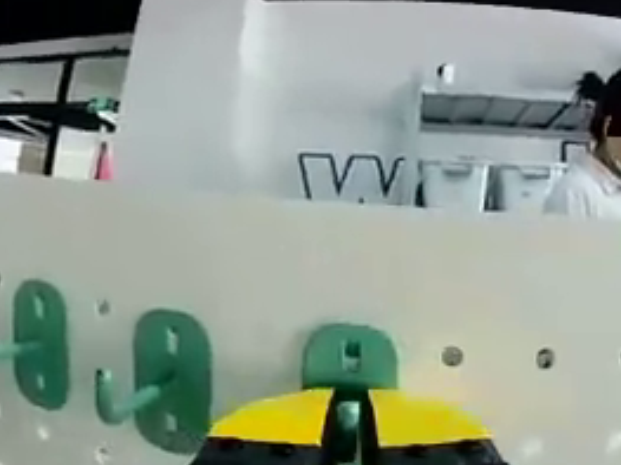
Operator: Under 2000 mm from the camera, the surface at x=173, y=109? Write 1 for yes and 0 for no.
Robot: 0
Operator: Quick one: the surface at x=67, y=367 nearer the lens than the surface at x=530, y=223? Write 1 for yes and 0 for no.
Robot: 0
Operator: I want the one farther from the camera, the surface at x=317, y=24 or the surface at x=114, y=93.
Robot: the surface at x=114, y=93
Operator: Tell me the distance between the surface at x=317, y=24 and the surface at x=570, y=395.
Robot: 2935 mm
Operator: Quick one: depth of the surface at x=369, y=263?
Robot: 130 mm
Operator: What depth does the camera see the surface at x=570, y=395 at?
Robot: 119 mm
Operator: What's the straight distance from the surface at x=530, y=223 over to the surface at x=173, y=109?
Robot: 2745 mm
